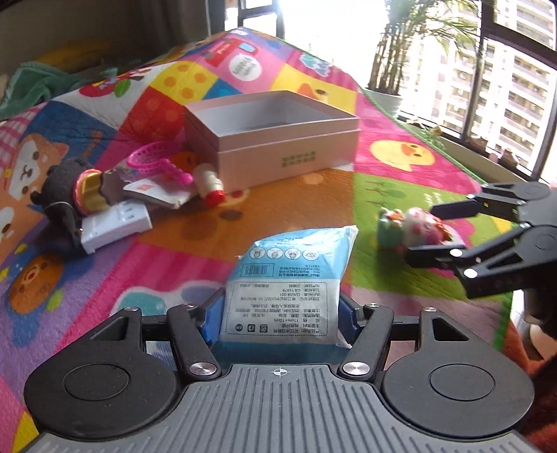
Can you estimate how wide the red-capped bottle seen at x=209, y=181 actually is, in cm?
Around 2.6 cm, I'd say.

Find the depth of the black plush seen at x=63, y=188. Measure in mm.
The camera is 213 mm from the black plush seen at x=63, y=188.

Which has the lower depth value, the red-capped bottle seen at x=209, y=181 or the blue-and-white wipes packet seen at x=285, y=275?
Looks like the blue-and-white wipes packet.

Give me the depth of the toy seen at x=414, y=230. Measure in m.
Estimated at 0.197 m.

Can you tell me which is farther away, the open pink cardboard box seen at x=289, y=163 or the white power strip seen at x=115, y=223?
The open pink cardboard box sits farther back.

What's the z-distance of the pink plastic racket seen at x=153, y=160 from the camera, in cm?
Around 32.1 cm.

